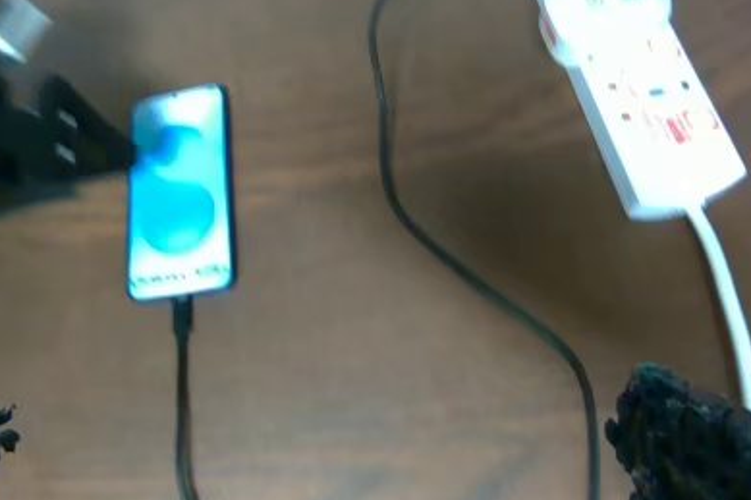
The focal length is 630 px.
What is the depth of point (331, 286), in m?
0.398
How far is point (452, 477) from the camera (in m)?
0.340
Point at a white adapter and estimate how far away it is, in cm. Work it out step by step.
Position in the image: (611, 39)
Opposite edges: (577, 92), (680, 48)
Size in pixels = √((680 − 577)² + (92 − 48)²) = 112 px
Real size ≈ 6.5 cm
Depth = focal length × real size / size in pixels = 630 × 6.5 / 112 = 36.6 cm
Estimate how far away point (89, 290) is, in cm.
43.7
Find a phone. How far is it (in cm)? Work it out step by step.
Position in the image: (182, 222)
Opposite edges: (130, 195), (233, 190)
Size in pixels = √((233 − 130)² + (195 − 190)²) = 103 px
Real size ≈ 7.5 cm
Depth = focal length × real size / size in pixels = 630 × 7.5 / 103 = 45.9 cm
